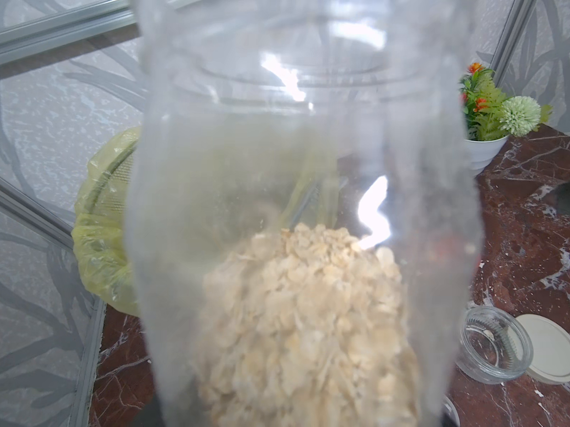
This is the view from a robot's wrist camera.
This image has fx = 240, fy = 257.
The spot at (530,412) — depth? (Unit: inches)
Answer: Around 11 in
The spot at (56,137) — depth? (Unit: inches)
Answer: Around 18 in
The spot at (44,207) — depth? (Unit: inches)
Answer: Around 21 in
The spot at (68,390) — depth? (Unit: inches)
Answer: Around 19 in
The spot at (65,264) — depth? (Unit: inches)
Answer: Around 23 in
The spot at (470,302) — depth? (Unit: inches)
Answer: Around 15 in
